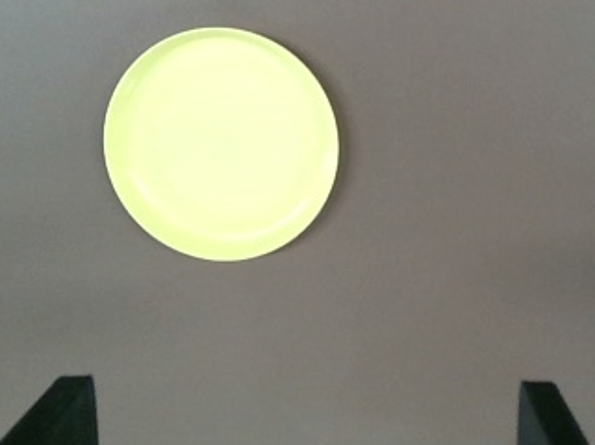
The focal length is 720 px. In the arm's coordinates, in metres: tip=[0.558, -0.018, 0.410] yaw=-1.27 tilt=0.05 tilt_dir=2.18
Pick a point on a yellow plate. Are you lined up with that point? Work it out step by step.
Yellow plate: at (219, 134)
Where the gripper would land: (370, 145)
Error right in the picture ≈ -0.118 m
Error up in the picture ≈ 0.010 m
Picture right, in the arm's axes = (cos(yaw), sin(yaw)) = (cos(-1.27), sin(-1.27)) = (0.296, -0.955)
Picture up, in the arm's axes = (-sin(yaw), cos(yaw)) = (0.955, 0.296)
Move = error right * picture right + error up * picture up = -0.118 * (0.296, -0.955) + 0.010 * (0.955, 0.296) = (-0.025, 0.116) m
Goal = tip + move = (0.558, -0.018) + (-0.025, 0.116) = (0.533, 0.098) m
Distance to move = sqrt((-0.025)^2 + 0.116^2) = 0.119 m
Lined up (within 0.02 m)? 0.119 >= 0.02, so no
